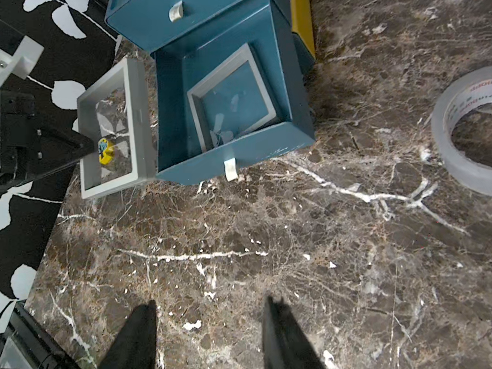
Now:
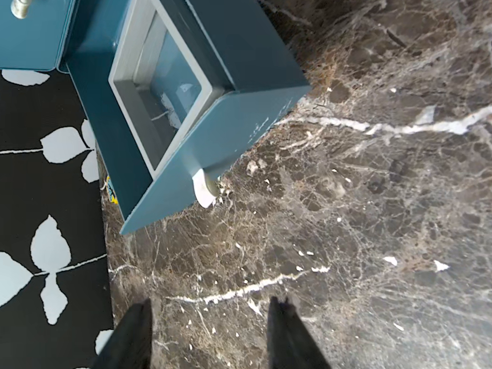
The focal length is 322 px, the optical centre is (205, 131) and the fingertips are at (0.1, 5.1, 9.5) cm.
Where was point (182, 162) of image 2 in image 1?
[224, 150]
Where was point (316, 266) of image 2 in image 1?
[259, 250]
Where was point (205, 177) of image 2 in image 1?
[235, 164]
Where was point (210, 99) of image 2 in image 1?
[272, 121]
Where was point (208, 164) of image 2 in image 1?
[240, 158]
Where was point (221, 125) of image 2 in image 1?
[269, 135]
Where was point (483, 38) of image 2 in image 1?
[392, 162]
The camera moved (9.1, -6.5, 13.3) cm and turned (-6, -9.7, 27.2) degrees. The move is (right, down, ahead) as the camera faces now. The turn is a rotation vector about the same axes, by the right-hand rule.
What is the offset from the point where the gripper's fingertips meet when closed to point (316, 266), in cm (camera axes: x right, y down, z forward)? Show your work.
Same point in image 1: (259, 250)
Lens distortion: small
Corrected for the turn = (259, 250) rotated by (6, 9.7, -27.2) degrees = (356, 168)
Disparity in y = 168 - 266 = -98 px
Pixels from centre = 168 - 131 = 37 px
Depth = (focal length × move down - pixels from centre × move ahead) / disparity = (322 × (-6.5) - 37 × 13.3) / (-98) = (-2093 - 492.1) / (-98) = -2585.1 / (-98) = 26.4 cm
Right of the camera ≈ 9.1 cm
Down from the camera ≈ 10.3 cm
From the fingertips = (right, down, depth) - fingertips = (9.1, 10.3, 26.4) - (0.1, 5.1, 9.5) = (9.0, 5.2, 16.9) cm
Would the fingertips close on that exact spot? no
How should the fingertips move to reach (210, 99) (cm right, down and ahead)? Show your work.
Same point in image 1: (272, 121)
Lens distortion: small
Corrected for the turn = (272, 121) rotated by (6, 9.7, -27.2) degrees = (310, 42)
Disparity in x = 310 - 210 = 100 px
Pixels from centre = 310 - 205 = 105 px
Depth = (focal length × move right - pixels from centre × move ahead) / disparity = (322 × 9.1 - 105 × 13.3) / 100 = (2930.2 - 1396.5) / 100 = 1533.7 / 100 = 15.3 cm
Right of the camera = (x - centre x) × depth / focal length = (210 - 205) × 15.3 / 322 = 0.2 cm
Down from the camera = (y - centre y) × depth / focal length = (99 - 131) × 15.3 / 322 = -1.5 cm
From the fingertips = (right, down, depth) - fingertips = (0.2, -1.5, 15.3) - (0.1, 5.1, 9.5) = (0.1, -6.6, 5.8) cm
Would the fingertips close on that exact spot? no
